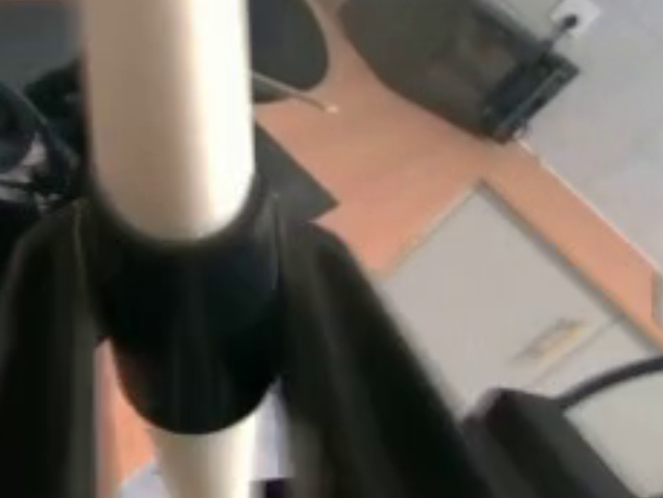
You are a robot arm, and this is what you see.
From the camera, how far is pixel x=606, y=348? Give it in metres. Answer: 1.52
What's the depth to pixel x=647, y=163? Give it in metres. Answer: 1.77
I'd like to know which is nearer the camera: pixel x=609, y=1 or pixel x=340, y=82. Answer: pixel x=340, y=82
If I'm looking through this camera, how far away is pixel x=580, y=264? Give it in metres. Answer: 1.54
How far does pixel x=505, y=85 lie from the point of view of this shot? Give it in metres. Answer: 1.70
